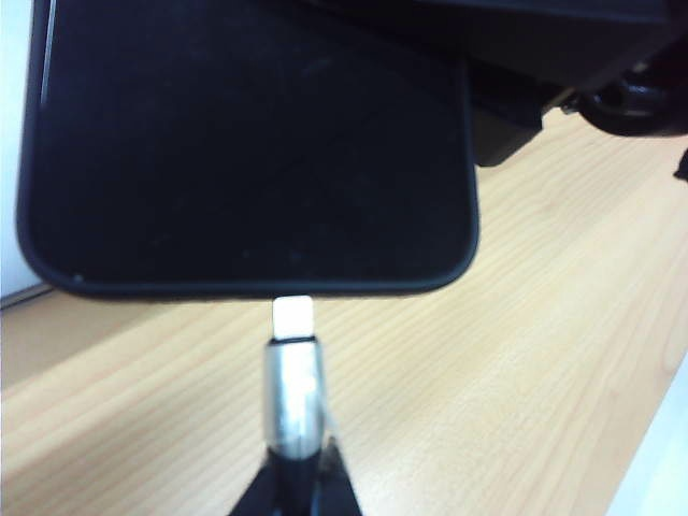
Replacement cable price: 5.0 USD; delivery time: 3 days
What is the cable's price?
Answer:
The replacement cable costs 5.0 USD.
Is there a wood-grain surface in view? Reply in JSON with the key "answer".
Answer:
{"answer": "yes"}
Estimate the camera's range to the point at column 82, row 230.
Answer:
approximately 3.0 inches
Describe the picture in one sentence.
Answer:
A black panel with rounded corners and a shiny silver cylinder with a pale tip are seen close up above a light wood-grain surface.
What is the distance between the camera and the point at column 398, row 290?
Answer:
approximately 3.4 inches
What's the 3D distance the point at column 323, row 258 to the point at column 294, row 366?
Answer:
approximately 0.7 inches
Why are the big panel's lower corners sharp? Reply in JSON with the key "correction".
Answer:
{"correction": "The big panel's lower corners are rounded, not sharp."}
